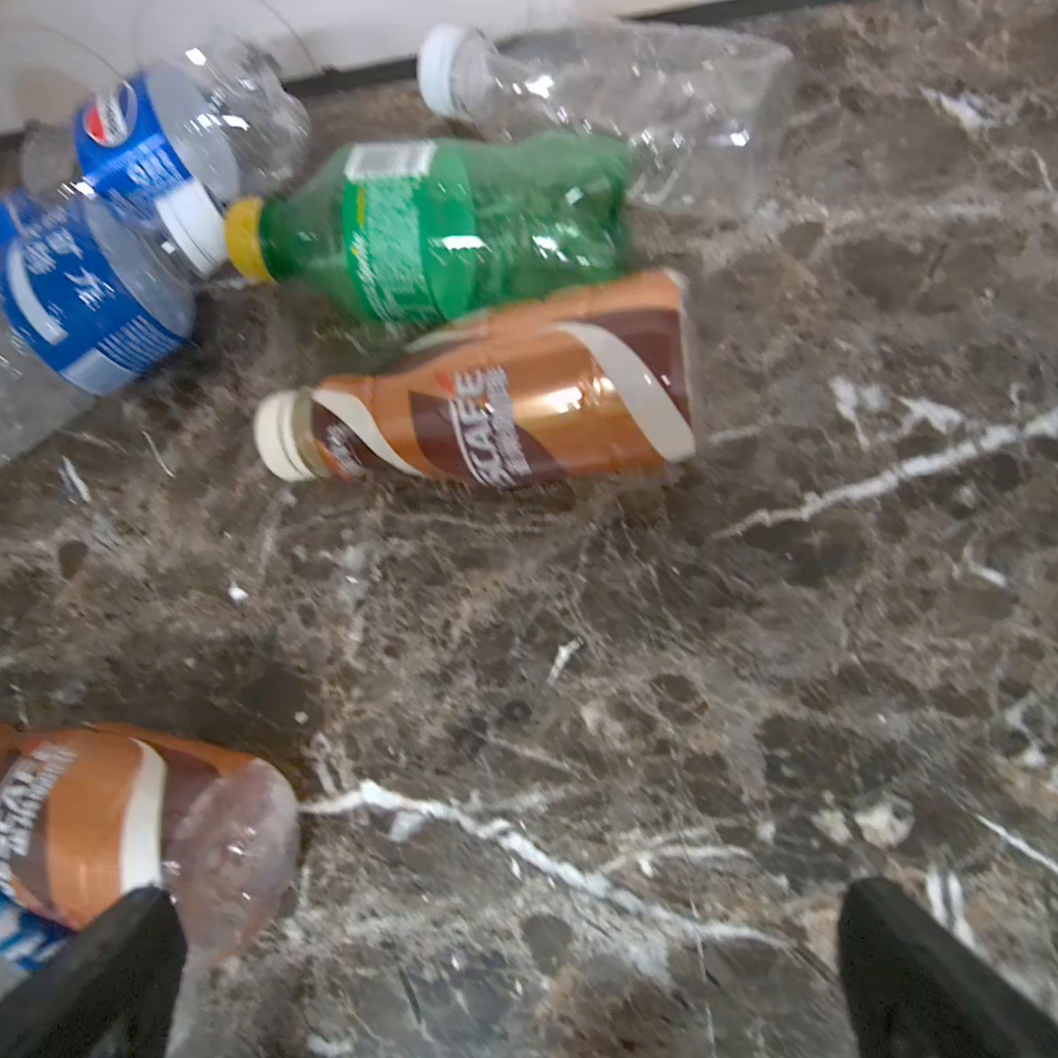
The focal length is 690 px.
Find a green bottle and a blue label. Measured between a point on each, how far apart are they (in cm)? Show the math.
Green bottle: pixel (425, 233), depth ≈ 24.1 cm
Blue label: pixel (66, 300), depth ≈ 26.7 cm
Difference in the image plane ≈ 14.5 cm
Depth difference = 26.7 - 24.1 = 2.6 cm
Straight-line distance = sqrt(difference in the image plane^2 + depth difference^2) = sqrt(14.5^2 + 2.6^2) = 14.7 cm
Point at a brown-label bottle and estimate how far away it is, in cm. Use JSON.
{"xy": [547, 390], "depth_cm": 21.1}
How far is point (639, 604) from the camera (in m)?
0.245
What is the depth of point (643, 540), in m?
0.250
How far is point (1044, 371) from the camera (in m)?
0.237
